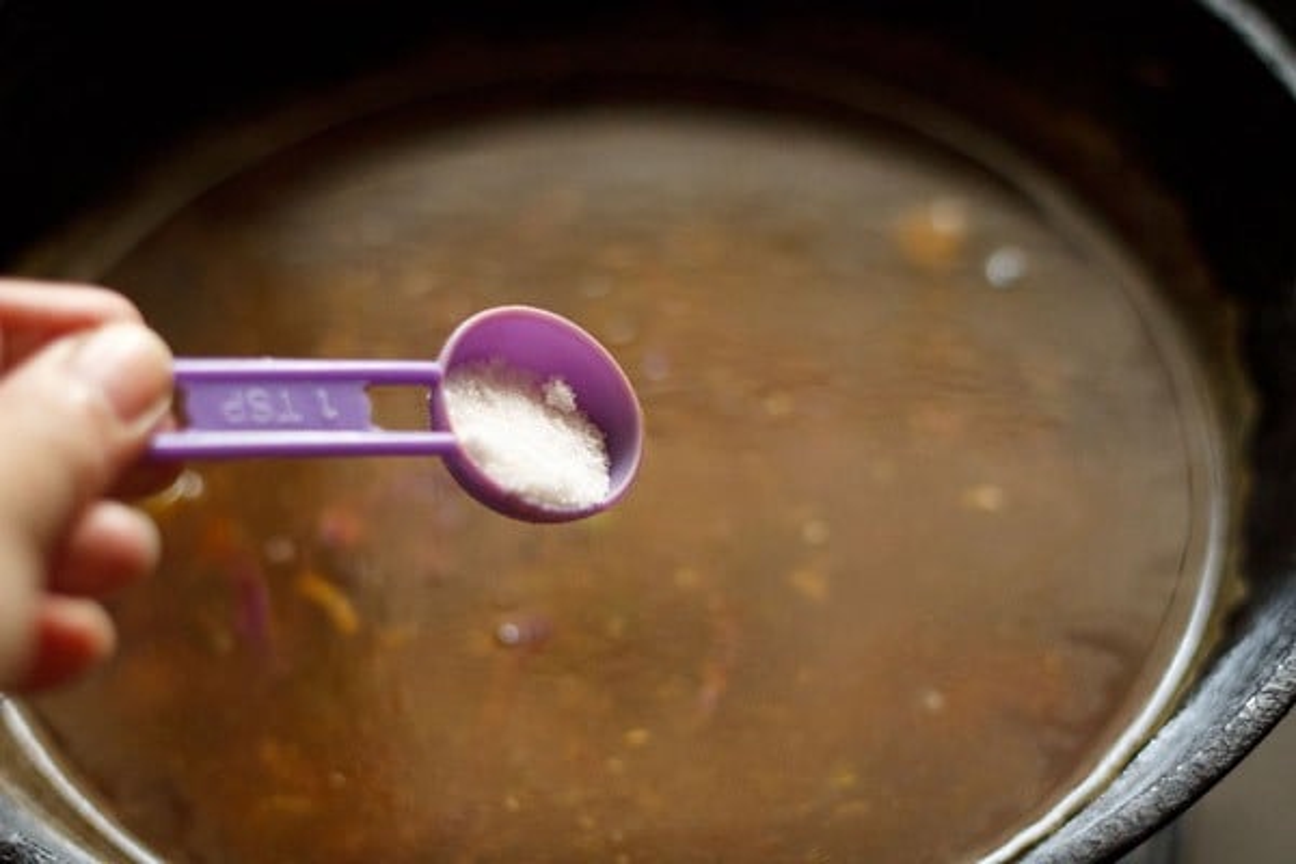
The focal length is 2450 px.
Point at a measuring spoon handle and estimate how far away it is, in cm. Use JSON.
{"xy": [292, 409], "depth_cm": 34.1}
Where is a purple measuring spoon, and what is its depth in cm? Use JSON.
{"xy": [348, 424], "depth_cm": 34.6}
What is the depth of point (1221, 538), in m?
0.44
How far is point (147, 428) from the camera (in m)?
0.32
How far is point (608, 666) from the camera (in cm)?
42.1
